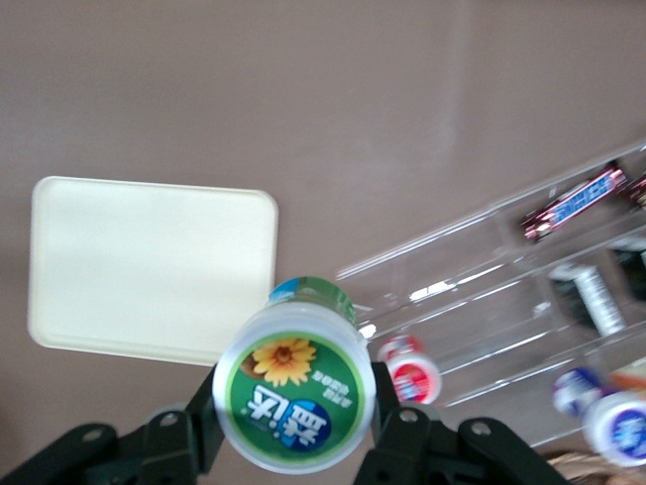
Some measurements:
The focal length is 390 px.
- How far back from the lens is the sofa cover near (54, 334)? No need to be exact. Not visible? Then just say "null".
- null
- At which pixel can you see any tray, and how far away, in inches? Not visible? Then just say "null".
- (151, 267), 23 in
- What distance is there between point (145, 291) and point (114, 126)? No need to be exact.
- Going straight from point (145, 291) to point (114, 126) covers 10 in.
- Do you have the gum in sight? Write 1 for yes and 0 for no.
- 1
